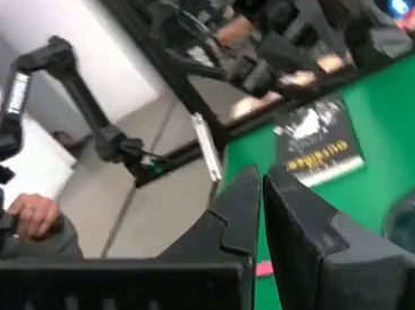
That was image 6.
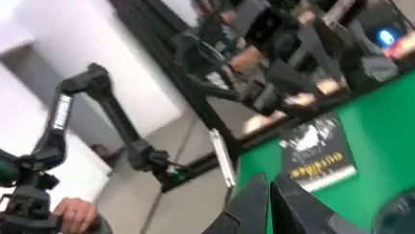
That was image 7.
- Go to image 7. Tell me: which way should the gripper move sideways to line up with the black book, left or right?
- right
